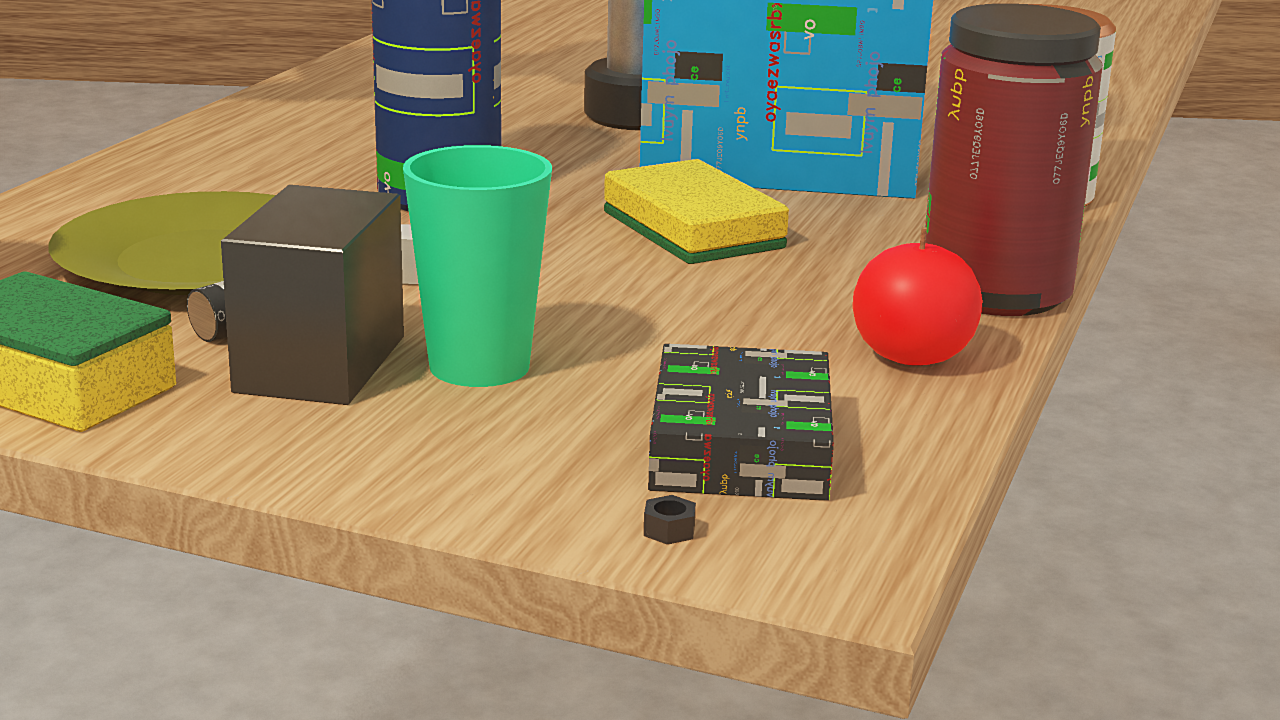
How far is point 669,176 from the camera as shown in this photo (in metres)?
1.045

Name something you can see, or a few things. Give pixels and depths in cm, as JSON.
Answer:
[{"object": "cup", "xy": [478, 257], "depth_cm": 79.8}, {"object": "sponge", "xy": [696, 211], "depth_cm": 98.9}]

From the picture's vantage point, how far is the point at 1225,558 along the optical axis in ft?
7.338

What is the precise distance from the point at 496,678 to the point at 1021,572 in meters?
0.660

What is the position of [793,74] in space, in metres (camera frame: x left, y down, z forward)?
(-0.090, -0.168, 1.077)

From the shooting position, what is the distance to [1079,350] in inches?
111.43

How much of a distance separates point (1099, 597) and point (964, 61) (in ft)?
4.514

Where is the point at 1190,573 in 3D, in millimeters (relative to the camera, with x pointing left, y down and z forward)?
(-661, 256, 2200)

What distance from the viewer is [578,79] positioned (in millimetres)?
1333

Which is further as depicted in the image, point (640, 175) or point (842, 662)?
point (640, 175)

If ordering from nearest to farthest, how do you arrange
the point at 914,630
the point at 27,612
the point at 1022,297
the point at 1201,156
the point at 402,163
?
the point at 914,630, the point at 1022,297, the point at 402,163, the point at 27,612, the point at 1201,156

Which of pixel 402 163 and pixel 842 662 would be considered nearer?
pixel 842 662

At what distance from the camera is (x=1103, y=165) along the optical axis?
117.1 centimetres

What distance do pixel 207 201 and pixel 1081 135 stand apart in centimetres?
47.3

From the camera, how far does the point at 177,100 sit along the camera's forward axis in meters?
3.996

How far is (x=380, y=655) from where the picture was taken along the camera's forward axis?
1988 millimetres

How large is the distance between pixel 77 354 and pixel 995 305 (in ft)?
1.449

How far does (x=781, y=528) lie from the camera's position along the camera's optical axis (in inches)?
28.11
